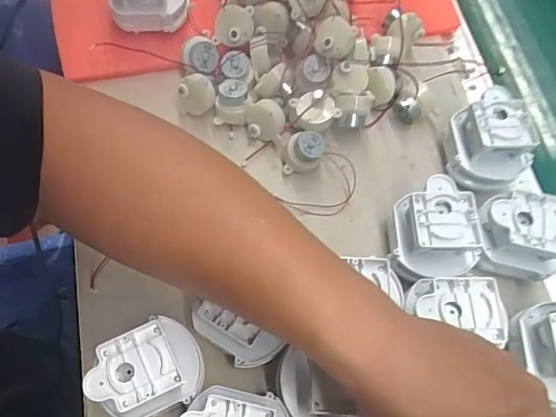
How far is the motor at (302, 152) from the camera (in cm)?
37.8
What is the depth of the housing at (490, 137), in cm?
37.1
